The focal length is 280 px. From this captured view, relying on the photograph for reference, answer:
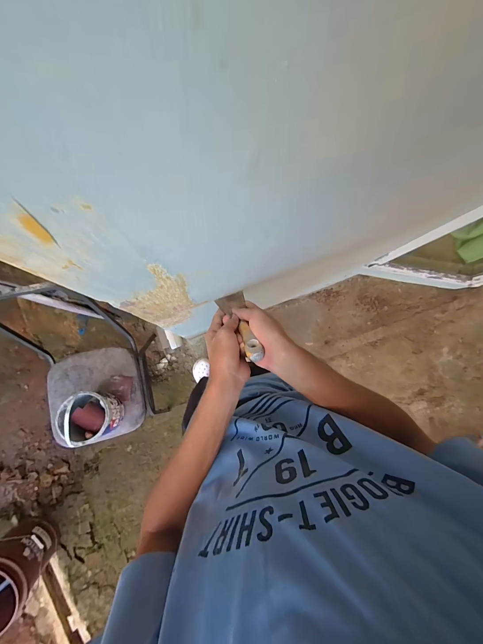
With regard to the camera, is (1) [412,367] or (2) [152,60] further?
(1) [412,367]

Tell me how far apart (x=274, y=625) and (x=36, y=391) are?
1.864 m

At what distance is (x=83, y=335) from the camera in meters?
1.610

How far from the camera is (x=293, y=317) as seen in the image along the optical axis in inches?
71.22

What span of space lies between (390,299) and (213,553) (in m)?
1.988

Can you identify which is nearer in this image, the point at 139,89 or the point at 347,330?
the point at 139,89

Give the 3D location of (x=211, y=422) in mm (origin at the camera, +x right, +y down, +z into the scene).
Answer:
(-43, 144, 396)

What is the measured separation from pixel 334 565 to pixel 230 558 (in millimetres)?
89

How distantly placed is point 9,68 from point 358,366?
189.9 cm

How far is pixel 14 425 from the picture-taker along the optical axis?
5.112ft

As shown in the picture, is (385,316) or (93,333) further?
(385,316)

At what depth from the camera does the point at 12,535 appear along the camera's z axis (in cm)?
141.4

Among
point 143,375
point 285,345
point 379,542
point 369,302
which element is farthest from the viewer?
point 369,302

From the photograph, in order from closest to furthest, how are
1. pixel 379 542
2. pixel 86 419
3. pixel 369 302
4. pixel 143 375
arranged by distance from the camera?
pixel 379 542 < pixel 86 419 < pixel 143 375 < pixel 369 302

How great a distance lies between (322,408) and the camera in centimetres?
41.9

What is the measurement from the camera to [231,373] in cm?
40.0

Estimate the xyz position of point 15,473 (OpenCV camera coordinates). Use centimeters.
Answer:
(-126.0, 84.3, 154.7)

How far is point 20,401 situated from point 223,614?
185.4cm

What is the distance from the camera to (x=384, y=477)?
0.296m

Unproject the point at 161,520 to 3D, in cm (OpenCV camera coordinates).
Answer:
(-11.2, 27.9, 39.1)

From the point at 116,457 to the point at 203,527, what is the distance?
1567 millimetres

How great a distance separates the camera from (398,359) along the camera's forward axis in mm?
1864

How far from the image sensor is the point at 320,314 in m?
1.812
